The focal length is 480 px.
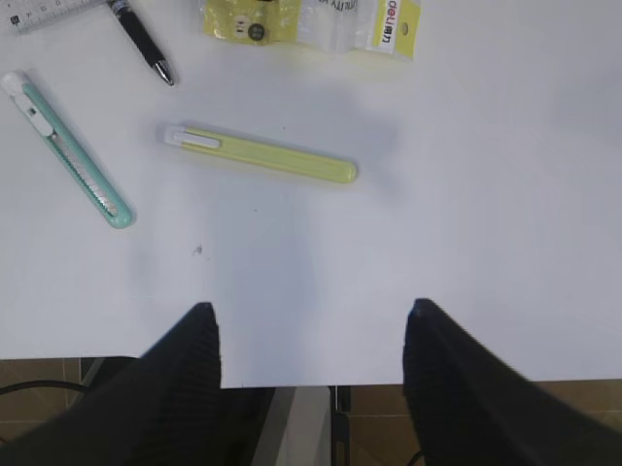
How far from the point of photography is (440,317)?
10.5cm

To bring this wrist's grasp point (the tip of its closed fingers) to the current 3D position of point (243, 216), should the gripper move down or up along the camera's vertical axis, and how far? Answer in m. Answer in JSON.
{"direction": "up", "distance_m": 0.024}

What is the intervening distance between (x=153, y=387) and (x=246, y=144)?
0.248 metres

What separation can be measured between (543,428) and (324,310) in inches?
10.33

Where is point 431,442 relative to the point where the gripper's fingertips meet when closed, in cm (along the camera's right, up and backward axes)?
(2.6, -2.2, 2.2)

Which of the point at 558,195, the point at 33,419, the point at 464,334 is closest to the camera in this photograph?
the point at 464,334

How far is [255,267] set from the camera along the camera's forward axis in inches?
12.90

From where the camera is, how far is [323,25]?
31.2 cm

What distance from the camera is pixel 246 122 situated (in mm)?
323

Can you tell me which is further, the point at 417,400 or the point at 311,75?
the point at 311,75

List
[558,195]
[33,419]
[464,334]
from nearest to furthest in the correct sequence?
[464,334]
[558,195]
[33,419]

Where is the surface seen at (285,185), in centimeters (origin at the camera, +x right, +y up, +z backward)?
(-1.9, 1.9, -32.3)

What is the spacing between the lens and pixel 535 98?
1.014ft

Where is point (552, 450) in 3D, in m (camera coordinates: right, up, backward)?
(0.030, -0.030, -0.061)

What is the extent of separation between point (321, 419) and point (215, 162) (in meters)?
0.733

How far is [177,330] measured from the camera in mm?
99

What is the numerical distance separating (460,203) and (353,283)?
0.089 metres

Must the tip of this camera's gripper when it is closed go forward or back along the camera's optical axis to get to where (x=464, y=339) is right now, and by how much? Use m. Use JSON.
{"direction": "back", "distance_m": 0.026}

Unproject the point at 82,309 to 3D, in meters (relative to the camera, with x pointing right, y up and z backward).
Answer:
(-0.162, -0.067, -0.339)

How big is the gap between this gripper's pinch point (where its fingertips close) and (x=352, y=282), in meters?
0.205

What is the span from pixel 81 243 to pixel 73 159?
0.058 metres

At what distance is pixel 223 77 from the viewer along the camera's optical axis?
1.058ft

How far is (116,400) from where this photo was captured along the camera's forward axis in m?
0.075

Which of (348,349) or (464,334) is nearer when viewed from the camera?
(464,334)

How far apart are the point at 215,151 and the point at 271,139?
0.126 feet

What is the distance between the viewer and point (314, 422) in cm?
88.1
